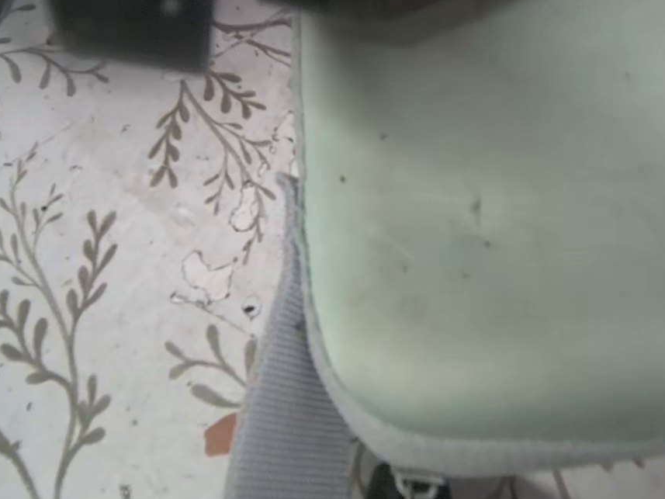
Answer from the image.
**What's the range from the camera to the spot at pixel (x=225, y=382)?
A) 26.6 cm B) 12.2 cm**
B)

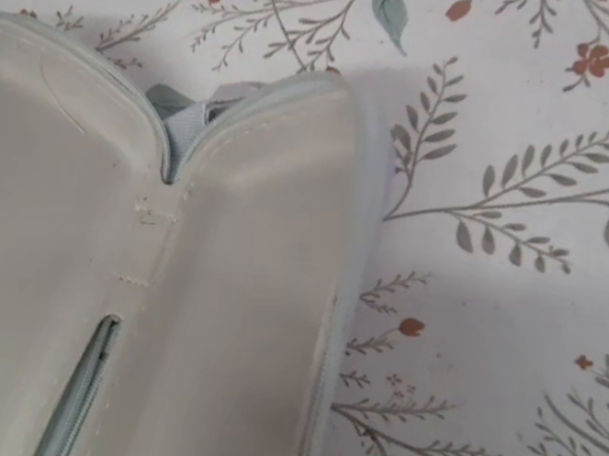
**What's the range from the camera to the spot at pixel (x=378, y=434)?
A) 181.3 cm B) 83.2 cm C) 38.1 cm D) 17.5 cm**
D)

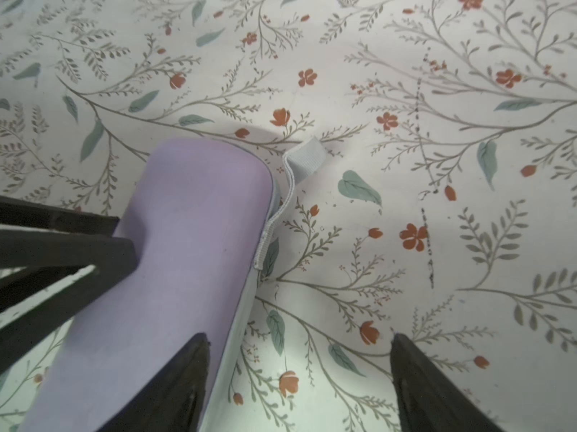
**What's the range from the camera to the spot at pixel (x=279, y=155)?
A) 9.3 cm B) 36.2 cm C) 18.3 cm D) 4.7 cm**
C)

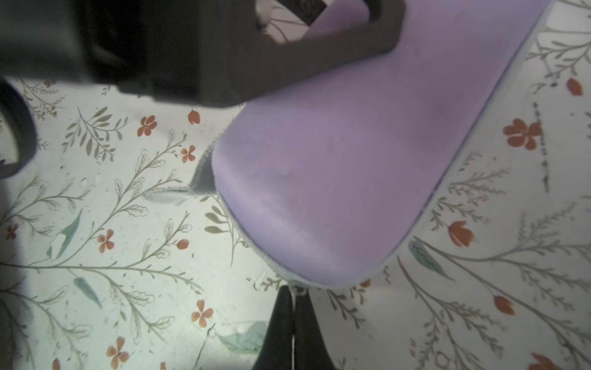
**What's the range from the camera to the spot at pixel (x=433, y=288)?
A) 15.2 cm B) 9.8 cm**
B)

